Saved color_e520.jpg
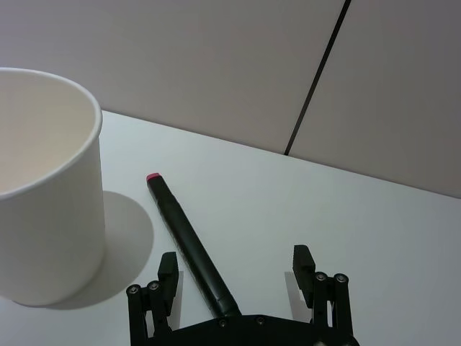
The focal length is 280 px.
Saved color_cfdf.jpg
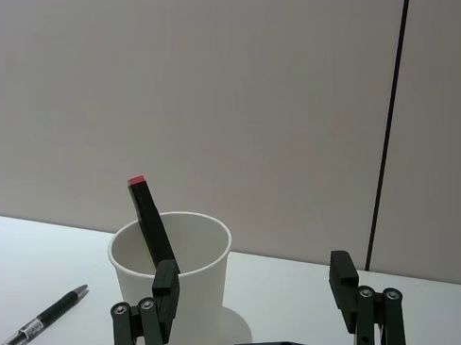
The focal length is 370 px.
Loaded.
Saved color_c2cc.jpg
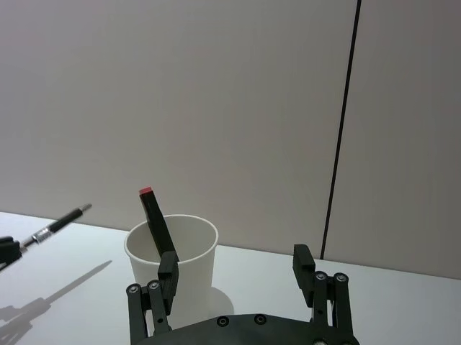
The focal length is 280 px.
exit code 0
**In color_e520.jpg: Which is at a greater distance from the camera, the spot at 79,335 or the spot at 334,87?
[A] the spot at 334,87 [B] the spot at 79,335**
[A] the spot at 334,87

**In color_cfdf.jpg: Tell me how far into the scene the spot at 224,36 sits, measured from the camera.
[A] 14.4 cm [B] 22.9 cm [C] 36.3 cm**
[C] 36.3 cm

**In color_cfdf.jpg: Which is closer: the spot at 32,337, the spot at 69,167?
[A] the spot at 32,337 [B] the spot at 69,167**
[A] the spot at 32,337

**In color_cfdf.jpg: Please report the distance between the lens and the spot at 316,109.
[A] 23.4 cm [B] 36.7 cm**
[B] 36.7 cm

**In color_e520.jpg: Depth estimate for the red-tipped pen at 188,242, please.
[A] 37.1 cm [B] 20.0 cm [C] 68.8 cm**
[B] 20.0 cm

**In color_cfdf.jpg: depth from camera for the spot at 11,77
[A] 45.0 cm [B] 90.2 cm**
[A] 45.0 cm

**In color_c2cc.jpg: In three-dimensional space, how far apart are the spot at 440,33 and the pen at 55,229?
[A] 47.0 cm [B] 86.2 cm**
[A] 47.0 cm

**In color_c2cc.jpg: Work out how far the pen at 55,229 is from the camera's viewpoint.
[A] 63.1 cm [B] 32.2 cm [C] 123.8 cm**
[B] 32.2 cm

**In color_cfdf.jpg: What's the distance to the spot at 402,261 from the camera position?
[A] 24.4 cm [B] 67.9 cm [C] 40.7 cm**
[C] 40.7 cm

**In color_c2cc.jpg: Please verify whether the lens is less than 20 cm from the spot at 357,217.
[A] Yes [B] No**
[B] No

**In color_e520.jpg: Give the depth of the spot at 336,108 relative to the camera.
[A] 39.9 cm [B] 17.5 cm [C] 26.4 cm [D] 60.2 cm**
[C] 26.4 cm

